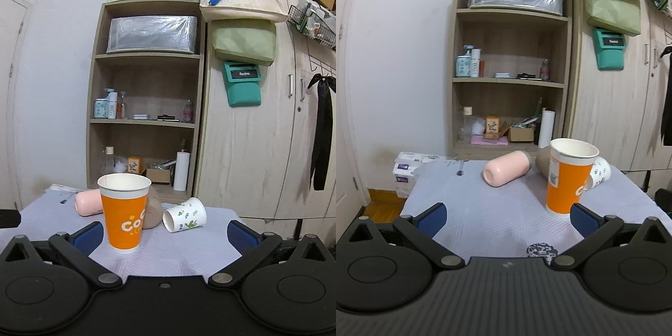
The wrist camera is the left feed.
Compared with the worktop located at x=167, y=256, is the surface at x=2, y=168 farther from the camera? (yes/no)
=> yes
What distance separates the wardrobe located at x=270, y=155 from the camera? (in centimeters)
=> approx. 71.4 centimeters
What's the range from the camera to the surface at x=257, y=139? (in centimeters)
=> approx. 70.4 centimeters
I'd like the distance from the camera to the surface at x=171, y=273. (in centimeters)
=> approx. 28.7 centimeters
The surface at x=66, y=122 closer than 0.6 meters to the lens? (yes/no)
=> no
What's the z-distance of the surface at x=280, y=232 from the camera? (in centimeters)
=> approx. 79.7 centimeters
